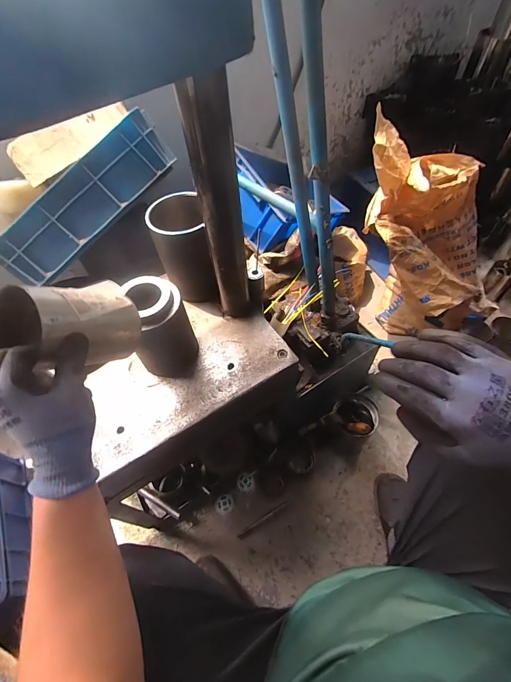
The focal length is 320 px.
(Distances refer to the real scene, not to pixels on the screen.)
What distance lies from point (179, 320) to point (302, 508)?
61.8cm

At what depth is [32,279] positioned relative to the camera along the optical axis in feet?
2.293

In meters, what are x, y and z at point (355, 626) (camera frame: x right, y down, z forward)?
(0.110, 0.312, 0.350)

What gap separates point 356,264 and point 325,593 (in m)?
0.977

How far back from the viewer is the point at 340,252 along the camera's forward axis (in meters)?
1.124

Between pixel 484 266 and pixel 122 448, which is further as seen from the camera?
pixel 484 266

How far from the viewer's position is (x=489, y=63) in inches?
43.88

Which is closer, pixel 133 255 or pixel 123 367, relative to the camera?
pixel 123 367

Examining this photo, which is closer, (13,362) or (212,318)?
(13,362)

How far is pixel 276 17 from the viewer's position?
0.431 meters

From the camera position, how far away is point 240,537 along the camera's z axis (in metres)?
0.825

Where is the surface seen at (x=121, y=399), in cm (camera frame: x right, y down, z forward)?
(-24.6, 10.7, 58.9)

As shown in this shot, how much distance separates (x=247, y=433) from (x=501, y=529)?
0.540 m

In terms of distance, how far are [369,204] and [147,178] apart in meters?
0.596

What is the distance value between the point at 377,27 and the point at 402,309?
3.145 ft

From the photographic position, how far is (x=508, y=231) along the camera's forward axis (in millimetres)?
1271

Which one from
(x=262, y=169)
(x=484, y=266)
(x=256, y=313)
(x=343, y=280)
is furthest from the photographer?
(x=484, y=266)

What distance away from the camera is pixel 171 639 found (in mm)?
373

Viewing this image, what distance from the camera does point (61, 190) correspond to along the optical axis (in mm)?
642

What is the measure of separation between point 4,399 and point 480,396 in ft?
1.378

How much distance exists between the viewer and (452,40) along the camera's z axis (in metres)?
1.268

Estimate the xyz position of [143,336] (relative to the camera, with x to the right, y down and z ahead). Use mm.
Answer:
(-199, -8, 570)

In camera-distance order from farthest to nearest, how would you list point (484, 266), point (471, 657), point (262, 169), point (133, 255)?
point (484, 266) > point (262, 169) > point (133, 255) > point (471, 657)
